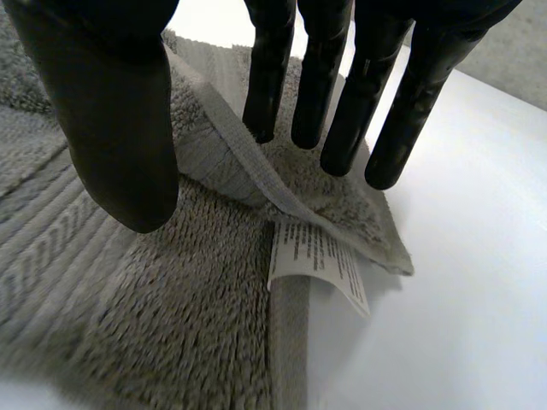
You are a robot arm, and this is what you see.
1. What's the spatial distance between the surface at (490, 346) and the surface at (491, 339)?
~0.5 cm.
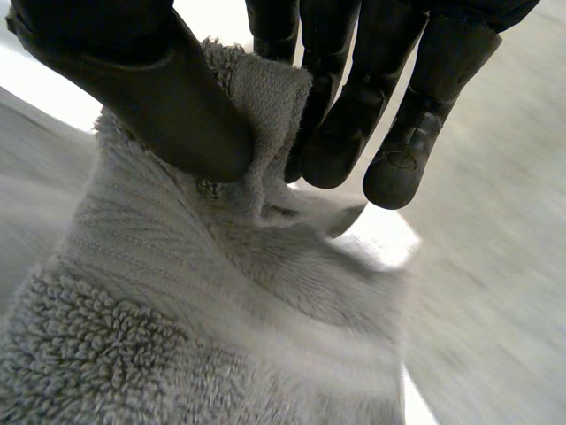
2. What's the spatial distance between the surface at (502, 96) and the surface at (542, 40)?
~9.3 cm.
